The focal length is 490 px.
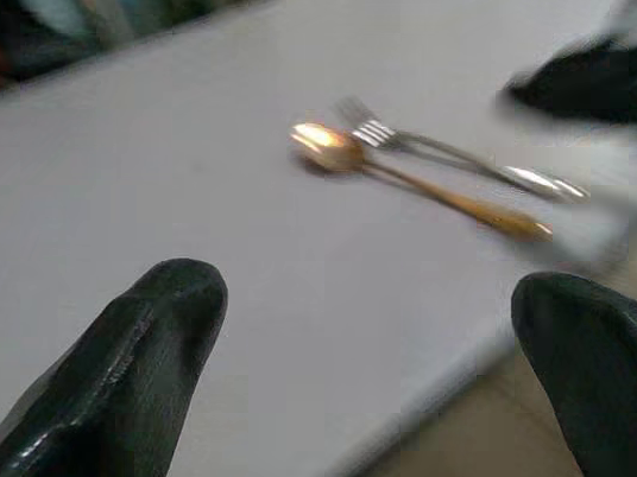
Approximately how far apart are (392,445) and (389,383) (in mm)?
25

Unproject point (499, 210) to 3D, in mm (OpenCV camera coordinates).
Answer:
(105, -16, 277)

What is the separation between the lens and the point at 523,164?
0.996 feet

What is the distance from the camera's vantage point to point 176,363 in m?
0.080

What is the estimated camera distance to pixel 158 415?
0.074 metres

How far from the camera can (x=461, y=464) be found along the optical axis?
80.9cm

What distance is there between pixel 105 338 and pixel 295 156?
311 millimetres

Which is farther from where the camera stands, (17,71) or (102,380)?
(17,71)

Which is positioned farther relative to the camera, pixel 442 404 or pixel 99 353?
pixel 442 404

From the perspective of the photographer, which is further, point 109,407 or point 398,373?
point 398,373

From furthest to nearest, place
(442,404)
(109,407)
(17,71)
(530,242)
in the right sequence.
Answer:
(17,71)
(530,242)
(442,404)
(109,407)

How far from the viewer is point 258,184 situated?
0.348m

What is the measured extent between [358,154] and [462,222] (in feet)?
0.340

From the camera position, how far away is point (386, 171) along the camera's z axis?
329 millimetres

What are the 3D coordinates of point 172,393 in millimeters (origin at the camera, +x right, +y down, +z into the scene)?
(-24, 26, 80)

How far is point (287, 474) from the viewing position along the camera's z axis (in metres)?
0.181

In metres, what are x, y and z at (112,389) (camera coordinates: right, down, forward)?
(-0.026, 0.019, 0.062)

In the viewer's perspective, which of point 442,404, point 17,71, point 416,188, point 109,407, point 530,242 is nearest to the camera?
point 109,407

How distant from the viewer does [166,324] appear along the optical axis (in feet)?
0.247

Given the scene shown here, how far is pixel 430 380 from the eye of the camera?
0.664ft

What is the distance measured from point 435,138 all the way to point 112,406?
32.1 centimetres

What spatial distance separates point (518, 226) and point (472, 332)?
80 mm

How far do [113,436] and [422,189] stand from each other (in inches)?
10.49
